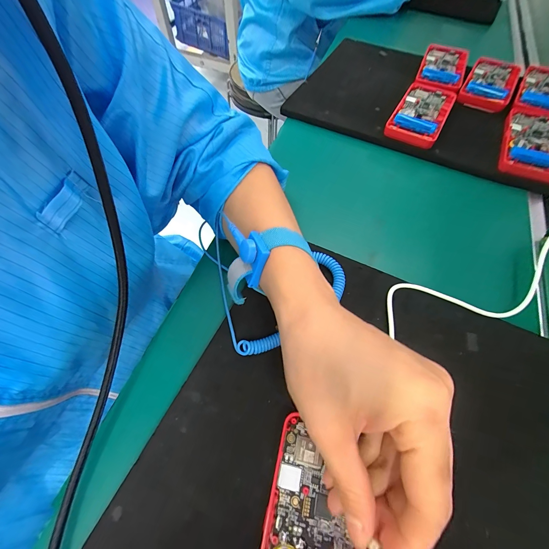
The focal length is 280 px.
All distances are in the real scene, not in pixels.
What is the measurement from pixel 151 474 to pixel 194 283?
0.147m

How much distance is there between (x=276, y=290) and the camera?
6.49 inches

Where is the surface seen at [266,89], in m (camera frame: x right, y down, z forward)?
(-0.021, -0.510, 0.759)

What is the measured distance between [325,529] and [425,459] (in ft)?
0.318

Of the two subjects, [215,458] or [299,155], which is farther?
[299,155]

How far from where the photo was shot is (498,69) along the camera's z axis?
1.354 feet

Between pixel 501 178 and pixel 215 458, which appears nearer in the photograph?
pixel 215 458

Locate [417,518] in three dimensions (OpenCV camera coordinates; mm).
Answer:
(56, 96, 108)

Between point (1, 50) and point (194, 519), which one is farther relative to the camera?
point (194, 519)

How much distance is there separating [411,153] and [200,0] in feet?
6.663

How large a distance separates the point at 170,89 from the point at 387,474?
273mm

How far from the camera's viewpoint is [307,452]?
17.5 centimetres

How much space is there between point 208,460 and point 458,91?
0.526 m

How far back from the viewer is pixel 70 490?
0.554 ft

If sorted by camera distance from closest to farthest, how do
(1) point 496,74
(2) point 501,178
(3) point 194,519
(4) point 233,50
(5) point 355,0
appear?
(3) point 194,519
(2) point 501,178
(1) point 496,74
(5) point 355,0
(4) point 233,50

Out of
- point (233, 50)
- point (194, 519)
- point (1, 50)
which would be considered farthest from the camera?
point (233, 50)

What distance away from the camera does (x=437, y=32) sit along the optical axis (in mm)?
567

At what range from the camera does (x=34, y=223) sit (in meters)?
0.139

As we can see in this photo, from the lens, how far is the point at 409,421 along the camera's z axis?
0.351ft

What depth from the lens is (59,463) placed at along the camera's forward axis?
0.782 ft

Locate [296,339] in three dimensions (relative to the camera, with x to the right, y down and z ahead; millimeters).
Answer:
(11, 34, 142)

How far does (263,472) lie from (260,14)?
34.78 inches

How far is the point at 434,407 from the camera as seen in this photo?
106mm
